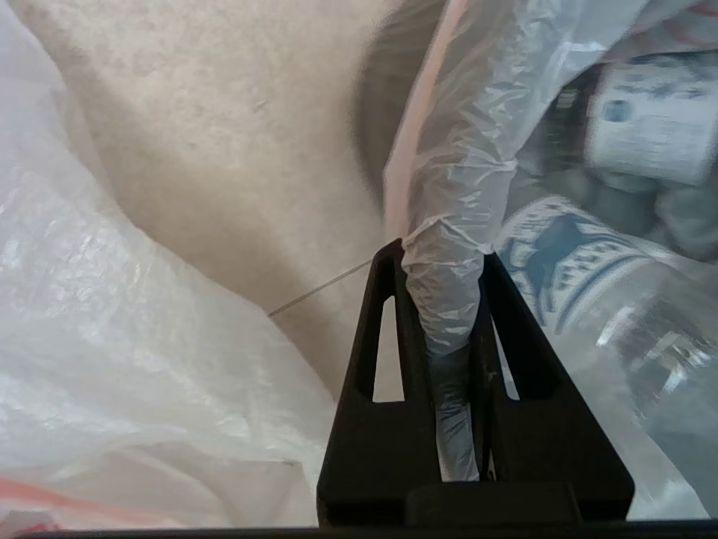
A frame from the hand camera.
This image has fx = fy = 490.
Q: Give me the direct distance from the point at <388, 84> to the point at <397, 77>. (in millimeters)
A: 9 millimeters.
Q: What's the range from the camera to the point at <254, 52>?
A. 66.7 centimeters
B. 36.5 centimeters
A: B. 36.5 centimeters
